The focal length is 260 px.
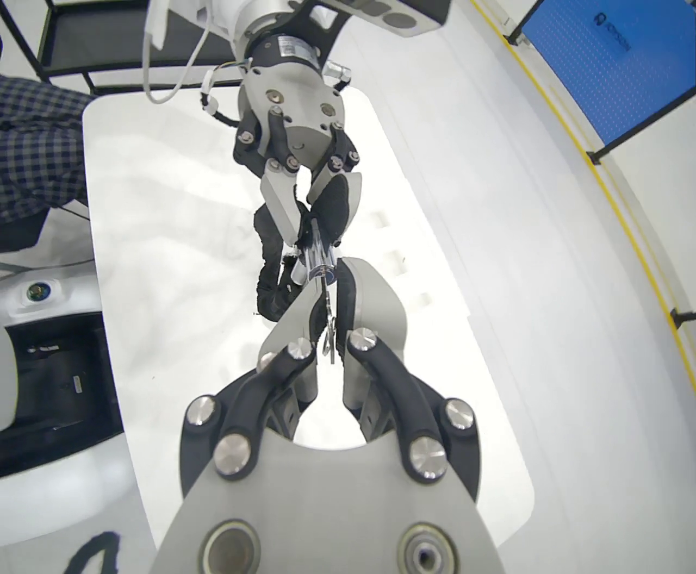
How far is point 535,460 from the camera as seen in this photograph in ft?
3.626

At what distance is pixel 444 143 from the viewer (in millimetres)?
1462

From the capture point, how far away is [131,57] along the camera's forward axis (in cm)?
67.8

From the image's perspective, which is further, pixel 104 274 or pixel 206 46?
pixel 206 46

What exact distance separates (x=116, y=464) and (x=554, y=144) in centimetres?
277.8

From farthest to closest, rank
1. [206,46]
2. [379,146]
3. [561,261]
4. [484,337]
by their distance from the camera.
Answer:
[561,261]
[484,337]
[206,46]
[379,146]

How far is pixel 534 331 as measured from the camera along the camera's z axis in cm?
130.0

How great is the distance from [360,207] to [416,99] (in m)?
1.429

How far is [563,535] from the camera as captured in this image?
1029mm

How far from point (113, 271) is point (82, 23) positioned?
3.143 feet

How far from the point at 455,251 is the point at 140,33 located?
57.73 inches

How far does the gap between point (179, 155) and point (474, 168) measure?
1.542 m

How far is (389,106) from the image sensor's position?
141.5 centimetres

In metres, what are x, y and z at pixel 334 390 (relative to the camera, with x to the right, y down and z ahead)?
(-0.011, 0.185, 0.422)

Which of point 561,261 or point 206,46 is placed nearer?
point 206,46

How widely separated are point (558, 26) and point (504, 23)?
517mm

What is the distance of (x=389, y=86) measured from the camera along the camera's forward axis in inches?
57.39

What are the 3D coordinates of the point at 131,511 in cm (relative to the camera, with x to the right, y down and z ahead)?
(-58.8, 66.0, 65.5)

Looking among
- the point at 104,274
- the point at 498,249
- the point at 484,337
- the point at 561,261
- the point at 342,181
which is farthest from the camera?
the point at 561,261

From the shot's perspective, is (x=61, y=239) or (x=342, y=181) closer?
(x=342, y=181)

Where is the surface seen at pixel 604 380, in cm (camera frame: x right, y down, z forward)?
(150.0, 58.4, 134.3)

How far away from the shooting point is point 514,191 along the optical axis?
59.93 inches

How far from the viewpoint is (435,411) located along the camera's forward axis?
0.231 feet
